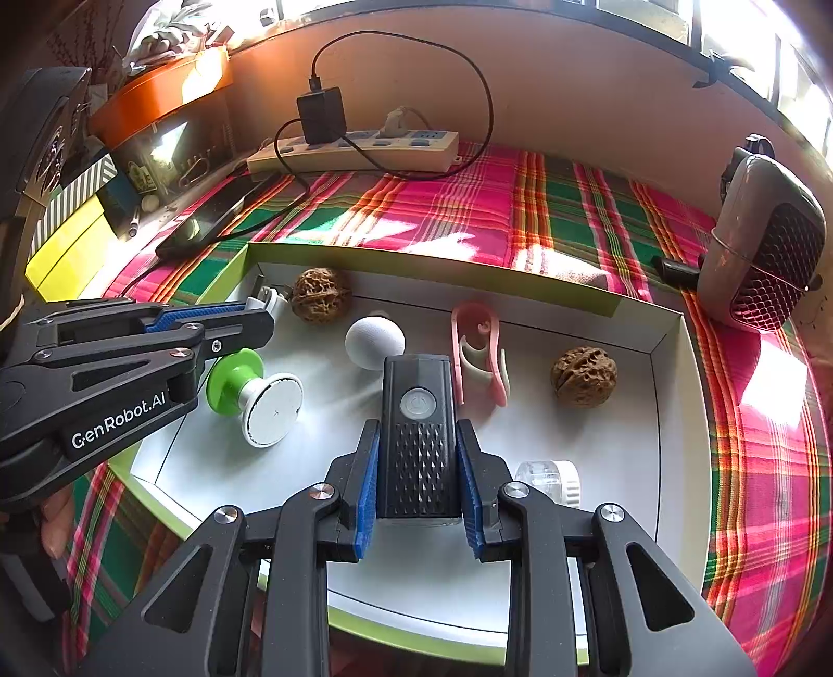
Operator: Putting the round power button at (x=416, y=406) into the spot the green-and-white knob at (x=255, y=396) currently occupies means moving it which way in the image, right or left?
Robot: left
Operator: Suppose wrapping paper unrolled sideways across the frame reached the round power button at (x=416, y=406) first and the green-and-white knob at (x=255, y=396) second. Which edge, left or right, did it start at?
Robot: right
